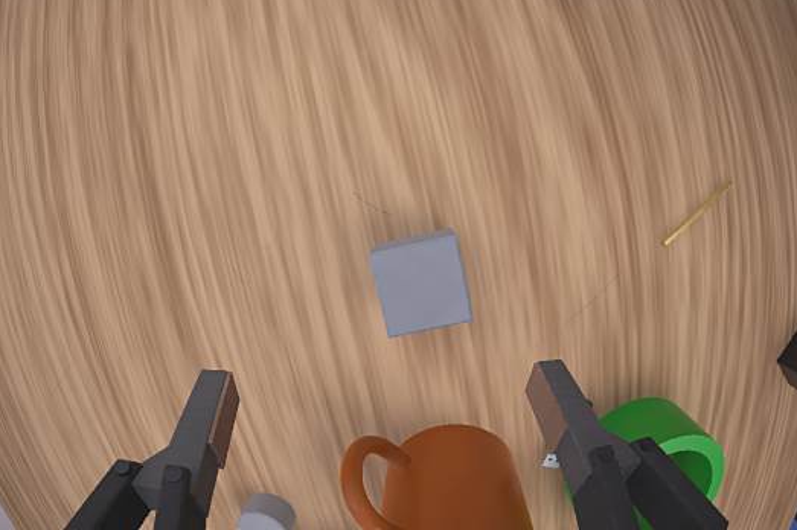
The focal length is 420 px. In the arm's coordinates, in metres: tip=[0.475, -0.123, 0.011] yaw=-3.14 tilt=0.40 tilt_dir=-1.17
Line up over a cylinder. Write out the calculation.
Cylinder: pixel (267, 514)
Where the gripper would land: (397, 330)
Error right in the image ≈ -0.081 m
Error up in the image ≈ -0.138 m
Image right, in the arm's axes = (cos(yaw), sin(yaw)) = (cos(-3.14), sin(-3.14)) = (-1.000, -0.002)
Image up, in the arm's axes = (-sin(yaw), cos(yaw)) = (0.002, -1.000)
Move = error right × image right + error up × image up = -0.081 × (-1.000, -0.002) + (-0.138) × (0.002, -1.000) = (0.081, 0.138) m
New position = tip + move = (0.475, -0.123) + (0.081, 0.138) = (0.556, 0.015) m
Length of the move = √(0.081² + 0.138²) = 0.160 m
Already lined up (within 0.02 m)? 0.160 ≥ 0.02, so no
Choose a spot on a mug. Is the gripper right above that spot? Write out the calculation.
Mug: pixel (438, 482)
Where the gripper would land: (397, 330)
Error right in the image ≈ 0.022 m
Error up in the image ≈ -0.072 m
Image right, in the arm's axes = (cos(yaw), sin(yaw)) = (cos(-3.14), sin(-3.14)) = (-1.000, -0.002)
Image up, in the arm's axes = (-sin(yaw), cos(yaw)) = (0.002, -1.000)
Move = error right × image right + error up × image up = 0.022 × (-1.000, -0.002) + (-0.072) × (0.002, -1.000) = (-0.022, 0.072) m
New position = tip + move = (0.475, -0.123) + (-0.022, 0.072) = (0.453, -0.051) m
Length of the move = √((-0.022)² + 0.072²) = 0.075 m
Lined up (within 0.02 m)? 0.075 ≥ 0.02, so no
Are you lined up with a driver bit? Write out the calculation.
Driver bit: pixel (697, 213)
Where the gripper would land: (397, 330)
Error right in the image ≈ 0.172 m
Error up in the image ≈ 0.054 m
Image right, in the arm's axes = (cos(yaw), sin(yaw)) = (cos(-3.14), sin(-3.14)) = (-1.000, -0.002)
Image up, in the arm's axes = (-sin(yaw), cos(yaw)) = (0.002, -1.000)
Move = error right × image right + error up × image up = 0.172 × (-1.000, -0.002) + 0.054 × (0.002, -1.000) = (-0.172, -0.054) m
New position = tip + move = (0.475, -0.123) + (-0.172, -0.054) = (0.303, -0.177) m
Length of the move = √((-0.172)² + (-0.054)²) = 0.180 m
Lined up (within 0.02 m)? 0.180 ≥ 0.02, so no
